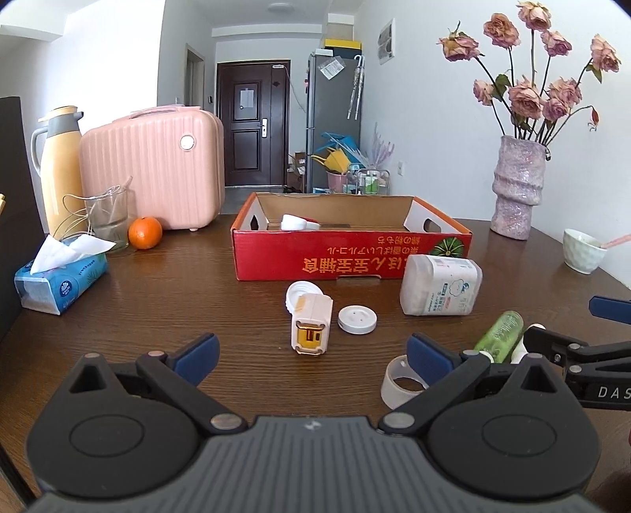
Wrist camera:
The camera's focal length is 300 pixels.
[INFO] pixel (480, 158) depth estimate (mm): 1005
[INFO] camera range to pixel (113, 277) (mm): 370
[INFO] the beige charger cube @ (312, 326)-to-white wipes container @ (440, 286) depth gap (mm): 45
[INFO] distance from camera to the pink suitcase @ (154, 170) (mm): 469
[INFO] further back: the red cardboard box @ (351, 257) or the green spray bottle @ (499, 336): red cardboard box
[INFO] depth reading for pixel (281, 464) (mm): 46
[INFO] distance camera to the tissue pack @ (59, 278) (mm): 271
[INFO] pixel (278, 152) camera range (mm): 4471
